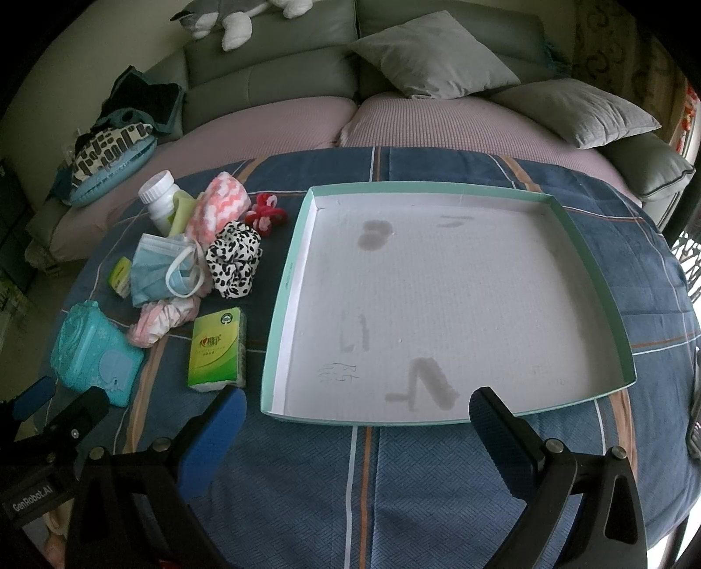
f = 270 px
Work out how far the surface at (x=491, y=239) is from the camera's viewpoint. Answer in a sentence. Measured from the camera, the surface at (x=491, y=239) is 23.7 centimetres away.
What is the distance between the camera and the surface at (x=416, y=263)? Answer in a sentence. The surface at (x=416, y=263) lies at roughly 22.9 centimetres from the camera.
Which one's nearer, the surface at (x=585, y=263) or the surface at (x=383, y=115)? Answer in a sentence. Of the surface at (x=383, y=115) and the surface at (x=585, y=263), the one nearer the lens is the surface at (x=585, y=263).
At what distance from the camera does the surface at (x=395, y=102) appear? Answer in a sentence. The range from the camera to the surface at (x=395, y=102) is 53.9 centimetres.
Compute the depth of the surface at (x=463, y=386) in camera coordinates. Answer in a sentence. Relative to the camera, the surface at (x=463, y=386) sits at a depth of 17.0 centimetres.
